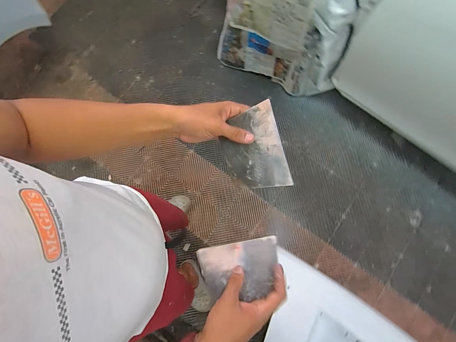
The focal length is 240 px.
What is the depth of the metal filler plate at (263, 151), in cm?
40.2
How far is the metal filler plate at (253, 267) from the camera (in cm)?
42.2
